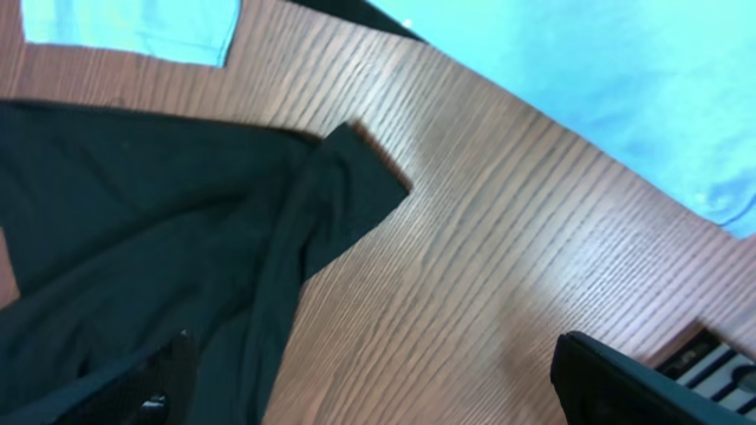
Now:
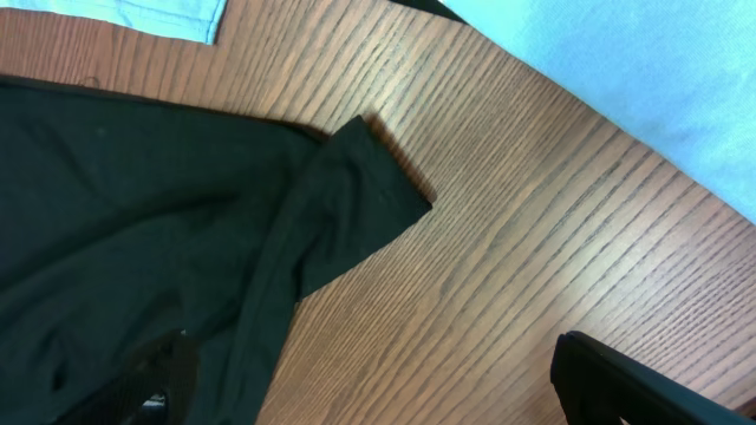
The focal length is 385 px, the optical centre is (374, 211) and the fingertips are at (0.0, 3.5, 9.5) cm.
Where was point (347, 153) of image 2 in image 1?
[338, 153]
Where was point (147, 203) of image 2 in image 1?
[167, 205]
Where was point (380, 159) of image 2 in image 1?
[365, 156]
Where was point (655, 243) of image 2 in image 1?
[589, 210]
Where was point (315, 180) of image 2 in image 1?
[312, 176]
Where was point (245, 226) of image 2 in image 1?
[254, 219]
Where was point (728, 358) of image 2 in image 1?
[655, 300]
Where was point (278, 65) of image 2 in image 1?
[278, 82]
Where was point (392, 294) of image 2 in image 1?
[382, 269]
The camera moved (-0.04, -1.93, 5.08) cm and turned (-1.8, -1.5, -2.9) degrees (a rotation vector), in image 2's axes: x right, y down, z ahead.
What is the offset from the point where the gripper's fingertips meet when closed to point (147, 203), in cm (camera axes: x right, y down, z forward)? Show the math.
In image 1: (167, 205)
Lens distortion: small
Corrected for the turn = (167, 205) rotated by (1.8, 1.5, 2.9) degrees = (180, 183)
Parallax in x = 180 − 147 = 33 px
Pixels from centre = 180 − 374 = -194 px
Depth = (focal length × move right − pixels from centre × move ahead) ÷ parallax = (385 × (-0.04) − (-194) × 5.08) ÷ 33 = (-15.4 − (-985.52)) ÷ 33 = 970.12 ÷ 33 = 29.4 cm
Right of the camera ≈ -17.6 cm
Down from the camera ≈ -0.6 cm
Offset = (right, down, depth) − fingertips = (-17.6, -0.6, 29.4) − (0.0, 3.5, 9.5) = (-17.6, -4.1, 19.9) cm
Between the fingers? no
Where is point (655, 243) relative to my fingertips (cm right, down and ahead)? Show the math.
In image 1: (589, 210)
Lens distortion: small
Corrected for the turn = (589, 210) rotated by (1.8, 1.5, 2.9) degrees = (603, 209)
Parallax in x = 603 − 655 = -52 px
Pixels from centre = 603 − 374 = 229 px
Depth = (focal length × move right − pixels from centre × move ahead) ÷ parallax = (385 × (-0.04) − 229 × 5.08) ÷ (-52) = (-15.4 − 1163.32) ÷ (-52) = -1178.72 ÷ (-52) = 22.7 cm
Right of the camera ≈ 16.8 cm
Down from the camera ≈ 2.0 cm
Offset = (right, down, depth) − fingertips = (16.8, 2.0, 22.7) − (0.0, 3.5, 9.5) = (16.8, -1.5, 13.2) cm
Between the fingers? no
